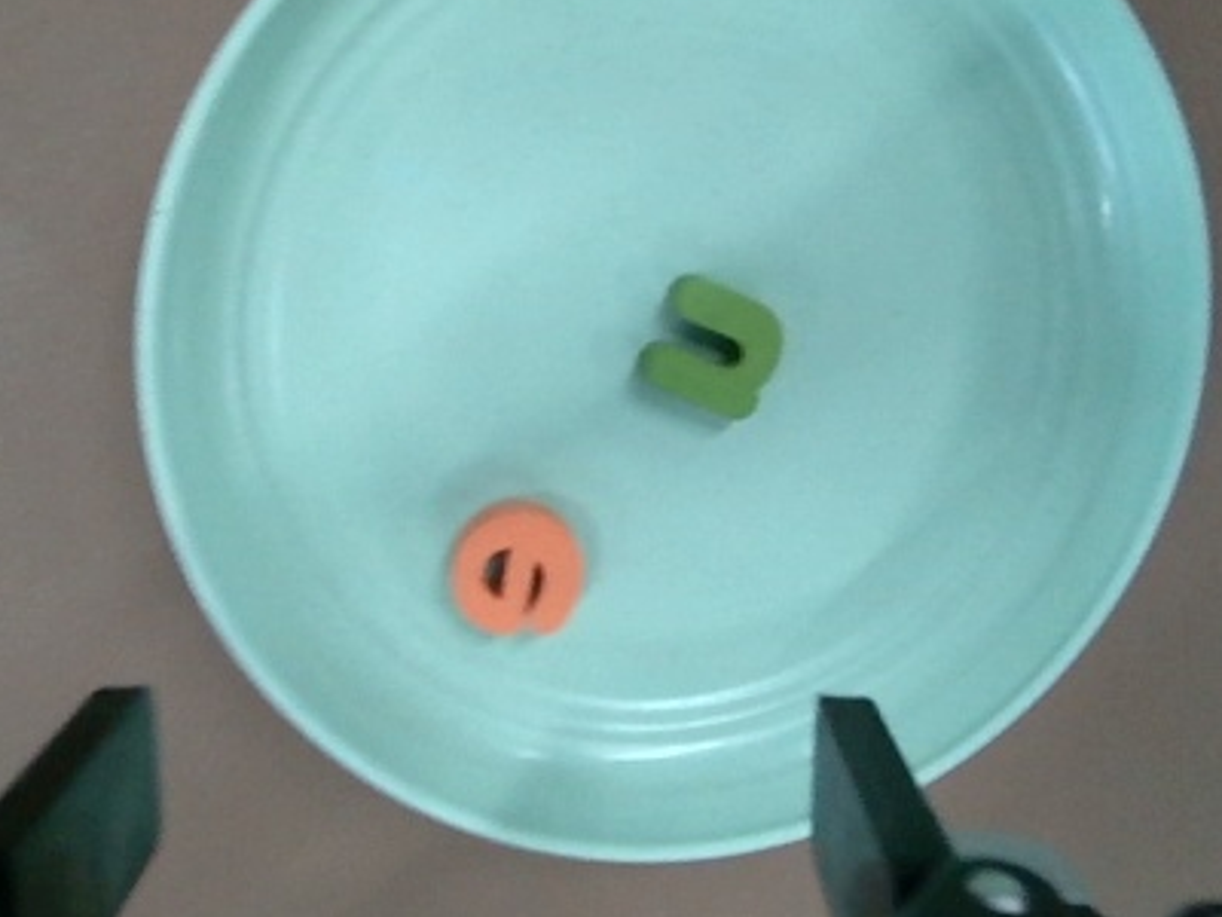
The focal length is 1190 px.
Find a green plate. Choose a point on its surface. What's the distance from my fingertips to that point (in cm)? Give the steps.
Where the fingertips would meet: at (494, 729), depth ~ 16.4 cm
Green plate: at (743, 35), depth ~ 22.4 cm
Forward = object depth - fingertip depth = 22.4 - 16.4 = 6.0 cm
Right of the fingertips ~ 4.3 cm
Down from the fingertips ~ -10.9 cm
Total distance = sqrt(forward**2 + right**2 + down**2) = sqrt(6.0**2 + 4.3**2 + (-10.9)**2) = 13.2 cm
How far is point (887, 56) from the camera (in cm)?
22.8
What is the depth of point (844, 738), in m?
0.134
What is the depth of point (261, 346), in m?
0.214
